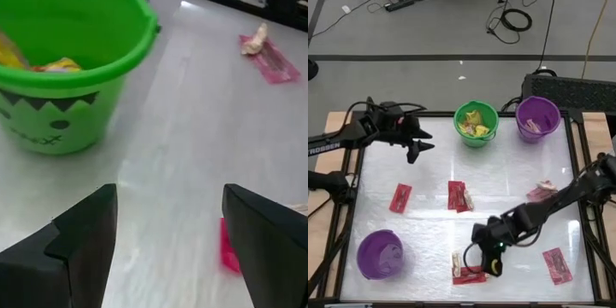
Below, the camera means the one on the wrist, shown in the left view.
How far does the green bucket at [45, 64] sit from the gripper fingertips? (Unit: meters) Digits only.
0.283
